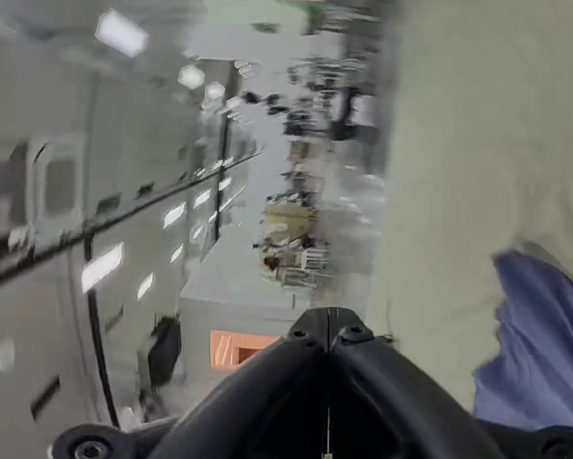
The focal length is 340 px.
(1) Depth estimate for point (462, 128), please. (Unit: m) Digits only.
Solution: 0.607
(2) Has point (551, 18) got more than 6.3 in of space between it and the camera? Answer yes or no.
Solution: yes
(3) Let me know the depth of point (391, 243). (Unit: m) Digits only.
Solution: 1.100
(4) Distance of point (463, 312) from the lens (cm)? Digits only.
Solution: 60.0
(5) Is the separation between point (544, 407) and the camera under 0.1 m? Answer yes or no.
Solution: no
